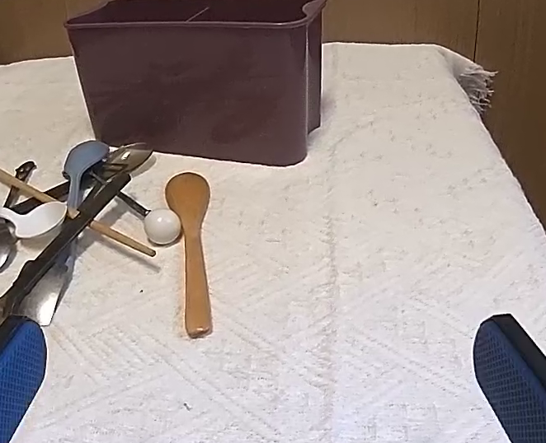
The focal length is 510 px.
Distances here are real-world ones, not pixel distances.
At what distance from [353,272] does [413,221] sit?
0.193 feet

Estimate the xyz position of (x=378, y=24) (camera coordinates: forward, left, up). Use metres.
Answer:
(0.547, -0.123, 0.226)

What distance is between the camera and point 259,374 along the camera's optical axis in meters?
0.22

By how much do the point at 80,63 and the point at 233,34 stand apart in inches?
5.20

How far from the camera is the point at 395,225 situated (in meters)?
0.30

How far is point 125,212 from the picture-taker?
0.33 m

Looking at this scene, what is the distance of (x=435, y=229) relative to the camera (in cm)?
29.4

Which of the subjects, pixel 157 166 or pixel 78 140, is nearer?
pixel 157 166

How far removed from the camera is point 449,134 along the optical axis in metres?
0.38

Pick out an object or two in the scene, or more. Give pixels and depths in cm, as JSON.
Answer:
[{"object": "dark maroon rectangular plastic holder", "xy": [197, 89], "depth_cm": 33.6}, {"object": "long wooden spoon", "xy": [190, 245], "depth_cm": 28.8}]

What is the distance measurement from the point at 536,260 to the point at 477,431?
120 millimetres

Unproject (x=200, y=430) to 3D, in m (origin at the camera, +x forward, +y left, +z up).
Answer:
(0.199, 0.030, -0.088)

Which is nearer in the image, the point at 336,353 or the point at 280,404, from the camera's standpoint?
the point at 280,404

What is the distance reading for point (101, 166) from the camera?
352 mm

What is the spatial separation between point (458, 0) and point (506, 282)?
39.9 cm

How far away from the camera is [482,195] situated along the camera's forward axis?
31.7cm

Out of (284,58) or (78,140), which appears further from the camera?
(78,140)

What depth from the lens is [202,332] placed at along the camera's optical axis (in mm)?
239
